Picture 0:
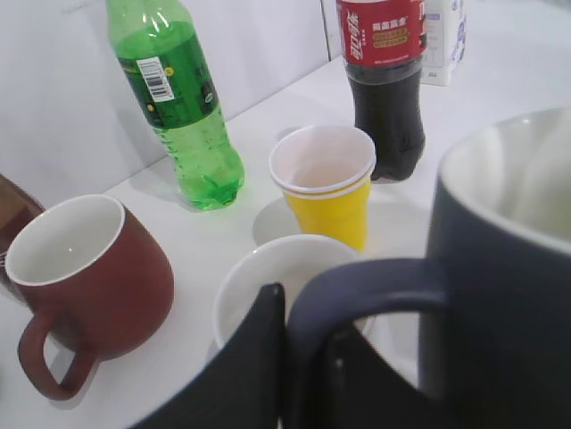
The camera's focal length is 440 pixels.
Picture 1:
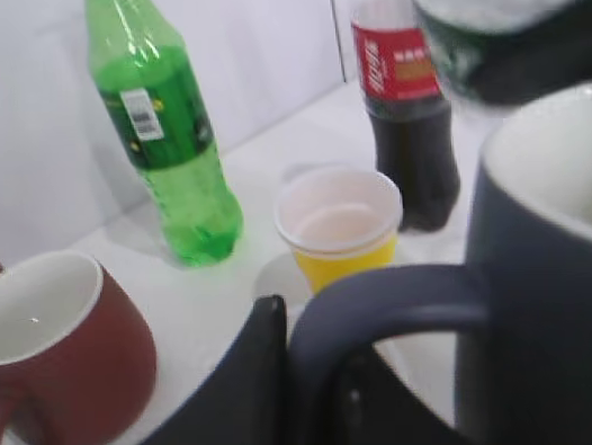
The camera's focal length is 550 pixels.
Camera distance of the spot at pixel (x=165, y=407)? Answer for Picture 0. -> Its depth is about 67 mm.
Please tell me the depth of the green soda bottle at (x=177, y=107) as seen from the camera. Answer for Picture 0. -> Looks like 330 mm.
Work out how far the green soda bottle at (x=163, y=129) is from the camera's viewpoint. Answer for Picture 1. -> The camera is 340 mm from the green soda bottle at (x=163, y=129).
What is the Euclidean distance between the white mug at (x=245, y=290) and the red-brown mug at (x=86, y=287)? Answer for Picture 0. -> roughly 101 mm
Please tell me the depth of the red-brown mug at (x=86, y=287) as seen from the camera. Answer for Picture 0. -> About 263 mm from the camera.
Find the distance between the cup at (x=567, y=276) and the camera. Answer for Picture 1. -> Maybe 72 mm.
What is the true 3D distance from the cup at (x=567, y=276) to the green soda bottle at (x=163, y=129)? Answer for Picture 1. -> Approximately 300 mm.
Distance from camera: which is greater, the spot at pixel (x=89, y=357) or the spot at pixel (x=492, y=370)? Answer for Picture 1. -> The spot at pixel (x=89, y=357), it's more distant.
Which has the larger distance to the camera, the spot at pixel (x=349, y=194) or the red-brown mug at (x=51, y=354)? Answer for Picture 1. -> The spot at pixel (x=349, y=194) is deeper.
